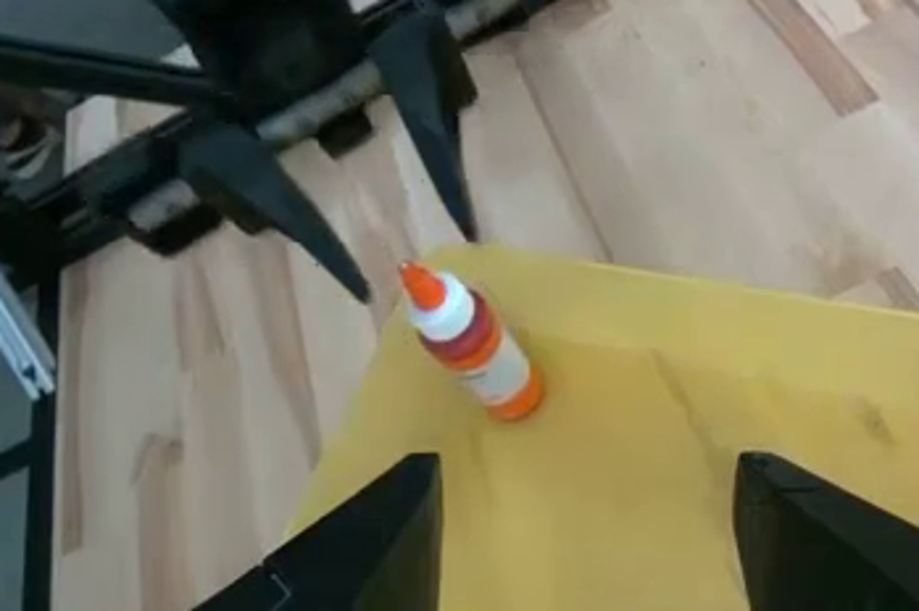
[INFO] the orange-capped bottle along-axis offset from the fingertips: 25.2 cm
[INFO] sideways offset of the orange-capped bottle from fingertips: 3.5 cm to the left
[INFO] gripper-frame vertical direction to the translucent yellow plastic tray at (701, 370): Down
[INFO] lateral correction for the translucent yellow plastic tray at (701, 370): Right
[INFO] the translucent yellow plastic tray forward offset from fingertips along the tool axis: 29.0 cm
